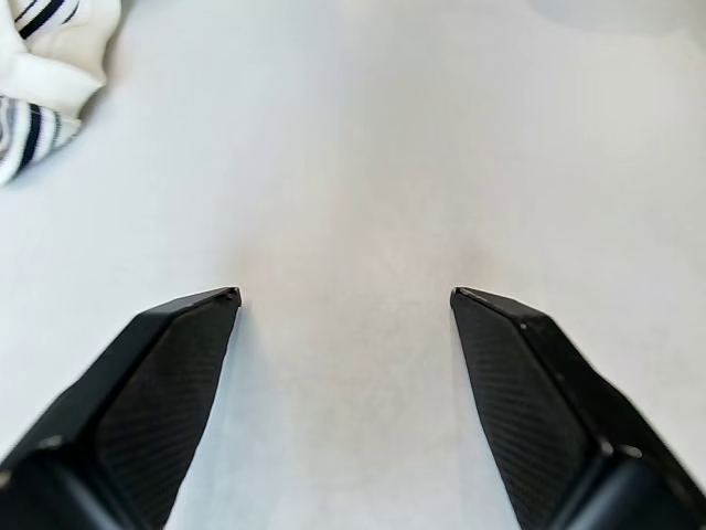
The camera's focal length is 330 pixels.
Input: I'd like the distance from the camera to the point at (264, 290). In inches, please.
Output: About 4.1 in
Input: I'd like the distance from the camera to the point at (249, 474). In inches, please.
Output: About 3.3 in
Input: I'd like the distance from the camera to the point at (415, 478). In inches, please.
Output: About 3.3 in
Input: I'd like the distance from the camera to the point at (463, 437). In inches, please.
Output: About 3.4 in
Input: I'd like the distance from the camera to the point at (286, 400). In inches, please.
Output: About 3.6 in
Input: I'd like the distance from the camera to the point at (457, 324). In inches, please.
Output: About 3.6 in
